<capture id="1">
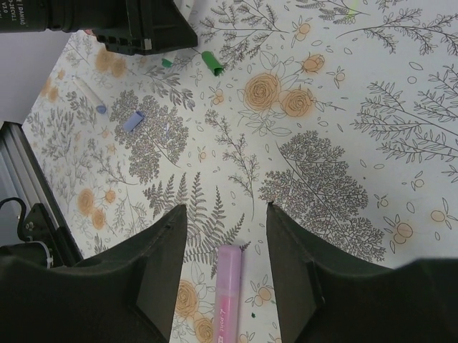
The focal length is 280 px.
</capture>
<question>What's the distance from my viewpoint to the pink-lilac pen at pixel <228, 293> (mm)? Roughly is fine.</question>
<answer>~265 mm</answer>
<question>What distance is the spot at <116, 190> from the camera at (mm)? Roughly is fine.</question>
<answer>~382 mm</answer>
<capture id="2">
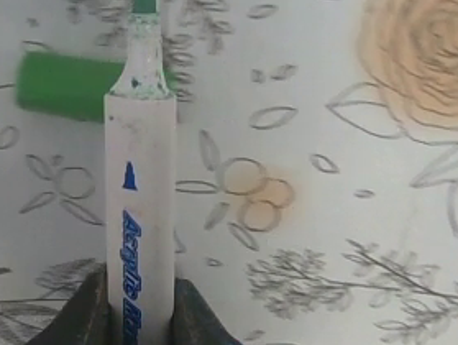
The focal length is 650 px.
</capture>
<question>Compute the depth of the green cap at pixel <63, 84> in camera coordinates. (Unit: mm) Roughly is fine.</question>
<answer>~127 mm</answer>
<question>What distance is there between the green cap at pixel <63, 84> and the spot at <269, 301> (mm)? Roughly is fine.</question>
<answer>~68 mm</answer>
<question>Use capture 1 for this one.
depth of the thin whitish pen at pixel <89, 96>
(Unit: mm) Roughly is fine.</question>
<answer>~416 mm</answer>
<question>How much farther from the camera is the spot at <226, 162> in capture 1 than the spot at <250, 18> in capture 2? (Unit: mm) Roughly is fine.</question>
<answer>170 mm</answer>
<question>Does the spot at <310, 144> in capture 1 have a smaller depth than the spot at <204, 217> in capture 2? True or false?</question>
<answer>false</answer>
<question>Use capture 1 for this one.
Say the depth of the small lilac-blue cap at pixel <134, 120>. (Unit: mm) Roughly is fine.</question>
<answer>~366 mm</answer>
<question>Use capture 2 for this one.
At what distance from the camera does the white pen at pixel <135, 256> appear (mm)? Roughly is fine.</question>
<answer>~110 mm</answer>
